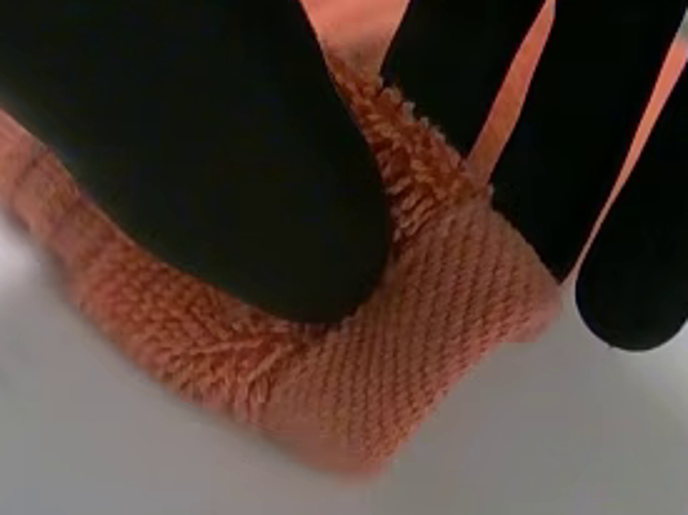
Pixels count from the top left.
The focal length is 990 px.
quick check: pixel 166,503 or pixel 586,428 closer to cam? Pixel 166,503, by the look of it.
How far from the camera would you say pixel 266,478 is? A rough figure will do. 13 cm, roughly.
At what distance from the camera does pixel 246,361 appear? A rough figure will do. Roughly 12 cm from the viewpoint.
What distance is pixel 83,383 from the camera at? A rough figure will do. Its depth is about 13 cm.
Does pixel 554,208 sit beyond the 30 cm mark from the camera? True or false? False.
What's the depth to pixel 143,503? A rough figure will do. Looks like 12 cm.
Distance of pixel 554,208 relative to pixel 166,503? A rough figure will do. About 6 cm.
